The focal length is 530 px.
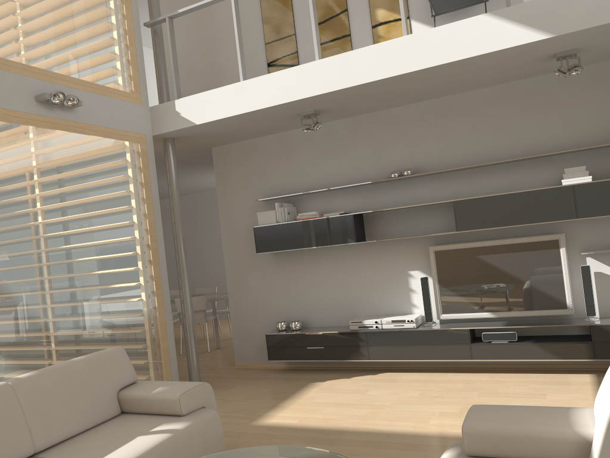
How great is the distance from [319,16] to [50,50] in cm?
279

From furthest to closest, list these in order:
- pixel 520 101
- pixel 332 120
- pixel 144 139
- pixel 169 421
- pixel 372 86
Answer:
pixel 332 120 > pixel 144 139 > pixel 520 101 > pixel 372 86 > pixel 169 421

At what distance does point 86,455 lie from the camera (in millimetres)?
2854

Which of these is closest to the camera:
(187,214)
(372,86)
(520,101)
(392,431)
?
(392,431)

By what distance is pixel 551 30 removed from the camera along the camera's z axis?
3.83 meters

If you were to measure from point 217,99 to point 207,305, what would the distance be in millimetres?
4964

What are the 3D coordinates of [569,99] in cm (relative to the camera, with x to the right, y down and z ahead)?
(238, -116, 477)

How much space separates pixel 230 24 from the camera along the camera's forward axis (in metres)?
6.31

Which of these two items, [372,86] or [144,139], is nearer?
[372,86]

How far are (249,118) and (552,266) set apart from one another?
3.17m

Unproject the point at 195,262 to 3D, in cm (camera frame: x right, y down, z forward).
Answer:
(-237, 72, 1137)

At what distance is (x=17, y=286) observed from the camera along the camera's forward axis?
3962 mm

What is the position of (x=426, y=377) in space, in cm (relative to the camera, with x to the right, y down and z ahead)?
(116, 143, 507)

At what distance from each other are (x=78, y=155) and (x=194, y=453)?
2.78 metres

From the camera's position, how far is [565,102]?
4.78 meters

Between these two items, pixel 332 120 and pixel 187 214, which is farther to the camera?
pixel 187 214

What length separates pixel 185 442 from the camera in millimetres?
3114

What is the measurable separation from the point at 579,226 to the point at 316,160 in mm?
2703

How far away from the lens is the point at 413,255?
5.43 m

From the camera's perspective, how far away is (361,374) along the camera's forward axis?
17.9 ft

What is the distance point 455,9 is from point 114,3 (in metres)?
3.30

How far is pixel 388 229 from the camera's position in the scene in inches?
218
